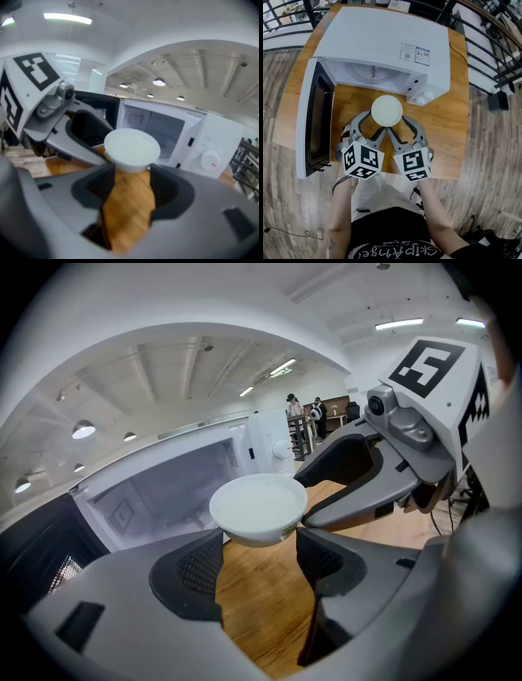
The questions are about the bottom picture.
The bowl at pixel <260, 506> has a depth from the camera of 10.7 centimeters.
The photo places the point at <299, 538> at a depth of 8.2 centimeters.
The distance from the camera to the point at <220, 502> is 10.8 centimeters.
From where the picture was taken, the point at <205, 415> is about 470.4 centimeters away.
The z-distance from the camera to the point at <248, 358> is 294.2 centimeters.
